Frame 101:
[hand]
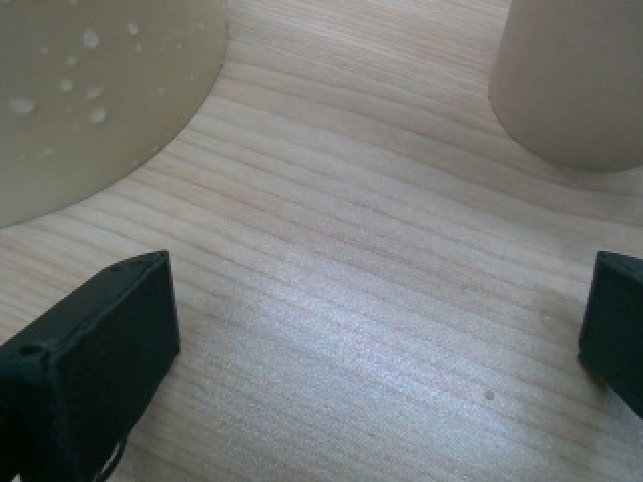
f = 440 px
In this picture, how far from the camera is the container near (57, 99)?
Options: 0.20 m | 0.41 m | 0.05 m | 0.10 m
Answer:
0.10 m
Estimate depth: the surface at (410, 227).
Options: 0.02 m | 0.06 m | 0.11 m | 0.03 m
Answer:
0.11 m
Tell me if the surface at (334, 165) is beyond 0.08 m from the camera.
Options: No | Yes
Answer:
Yes
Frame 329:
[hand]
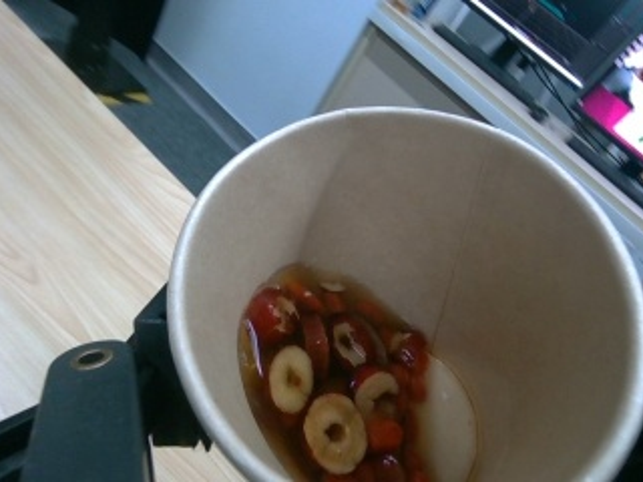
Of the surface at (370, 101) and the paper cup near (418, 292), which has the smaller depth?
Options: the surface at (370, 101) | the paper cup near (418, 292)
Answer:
the paper cup near (418, 292)
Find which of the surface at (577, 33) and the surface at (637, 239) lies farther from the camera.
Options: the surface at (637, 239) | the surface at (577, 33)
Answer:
the surface at (577, 33)
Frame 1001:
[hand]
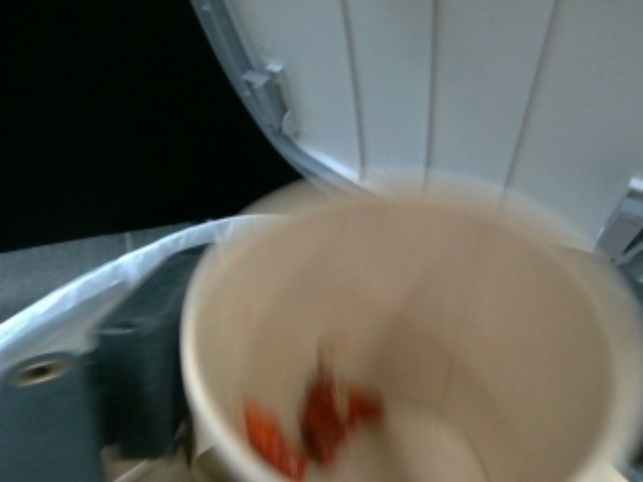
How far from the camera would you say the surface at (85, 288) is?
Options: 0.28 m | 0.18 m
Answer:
0.18 m
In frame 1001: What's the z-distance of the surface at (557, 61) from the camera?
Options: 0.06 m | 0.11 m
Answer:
0.11 m
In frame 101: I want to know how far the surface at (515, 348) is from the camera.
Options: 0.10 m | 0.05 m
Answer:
0.10 m
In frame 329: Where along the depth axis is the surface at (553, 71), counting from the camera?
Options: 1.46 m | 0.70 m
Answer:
1.46 m
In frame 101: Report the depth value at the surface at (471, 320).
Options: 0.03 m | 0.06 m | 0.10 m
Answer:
0.10 m
